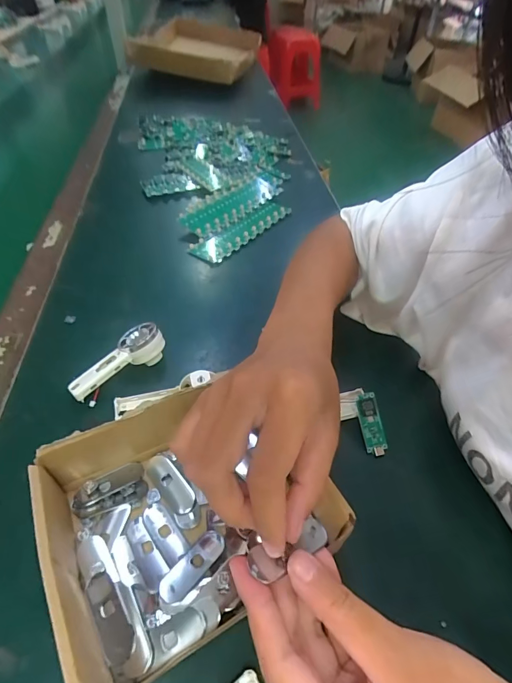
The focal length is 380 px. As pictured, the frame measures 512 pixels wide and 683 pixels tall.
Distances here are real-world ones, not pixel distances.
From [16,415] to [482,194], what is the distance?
0.39m

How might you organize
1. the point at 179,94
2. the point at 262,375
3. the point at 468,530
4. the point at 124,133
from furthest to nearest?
the point at 179,94
the point at 124,133
the point at 468,530
the point at 262,375

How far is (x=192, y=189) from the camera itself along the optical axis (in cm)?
61.2

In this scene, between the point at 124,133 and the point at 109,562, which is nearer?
the point at 109,562

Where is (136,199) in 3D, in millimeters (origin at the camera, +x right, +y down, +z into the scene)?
(-184, -219, 593)

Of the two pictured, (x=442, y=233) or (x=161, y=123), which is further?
(x=161, y=123)

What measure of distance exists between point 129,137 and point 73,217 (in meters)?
0.29

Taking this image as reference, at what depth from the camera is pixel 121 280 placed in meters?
0.47

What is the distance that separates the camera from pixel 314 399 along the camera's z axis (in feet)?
0.63

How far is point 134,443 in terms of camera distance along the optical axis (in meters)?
0.29

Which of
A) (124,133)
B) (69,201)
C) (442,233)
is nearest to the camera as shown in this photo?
(442,233)

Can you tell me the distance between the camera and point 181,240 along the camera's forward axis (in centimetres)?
53.8

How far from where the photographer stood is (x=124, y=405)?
0.33m

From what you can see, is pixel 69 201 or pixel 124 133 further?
pixel 124 133

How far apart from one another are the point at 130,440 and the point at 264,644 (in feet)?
0.56

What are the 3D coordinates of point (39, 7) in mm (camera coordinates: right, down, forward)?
(-951, -1461, 1686)

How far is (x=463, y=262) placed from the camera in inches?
10.82

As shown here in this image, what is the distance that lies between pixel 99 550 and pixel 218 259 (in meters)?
0.35

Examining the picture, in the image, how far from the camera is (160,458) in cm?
30.3

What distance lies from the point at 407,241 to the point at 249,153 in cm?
50.9

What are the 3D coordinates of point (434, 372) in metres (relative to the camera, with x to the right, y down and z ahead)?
(0.174, 0.031, 0.377)

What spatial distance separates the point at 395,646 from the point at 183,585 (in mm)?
141

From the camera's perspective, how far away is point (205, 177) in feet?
2.04
